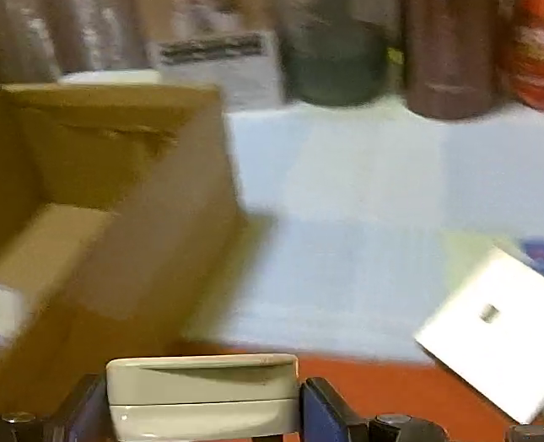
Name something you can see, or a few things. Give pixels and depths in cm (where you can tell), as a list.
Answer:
- beige card (502,340): 37.3 cm
- cream plug adapter (202,396): 13.1 cm
- box (122,196)

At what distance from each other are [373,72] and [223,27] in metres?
0.168

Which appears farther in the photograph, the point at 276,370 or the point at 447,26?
the point at 447,26

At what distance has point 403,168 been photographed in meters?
0.575

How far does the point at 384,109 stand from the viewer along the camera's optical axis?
66.9 cm

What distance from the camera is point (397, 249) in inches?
19.08

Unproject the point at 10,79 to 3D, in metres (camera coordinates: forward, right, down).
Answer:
(1.848, -0.824, -0.457)

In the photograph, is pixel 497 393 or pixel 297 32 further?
pixel 297 32

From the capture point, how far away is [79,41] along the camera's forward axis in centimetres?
175.8

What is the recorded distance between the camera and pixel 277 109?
69.2 centimetres

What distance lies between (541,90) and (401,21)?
0.547ft

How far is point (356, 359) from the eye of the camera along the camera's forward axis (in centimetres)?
40.3

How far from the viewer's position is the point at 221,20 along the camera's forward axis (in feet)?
2.064

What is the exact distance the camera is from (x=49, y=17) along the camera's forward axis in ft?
5.657

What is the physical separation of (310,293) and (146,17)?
0.353 metres

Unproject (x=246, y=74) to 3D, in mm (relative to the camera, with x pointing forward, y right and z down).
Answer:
(667, -26, -158)

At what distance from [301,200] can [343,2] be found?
0.222m
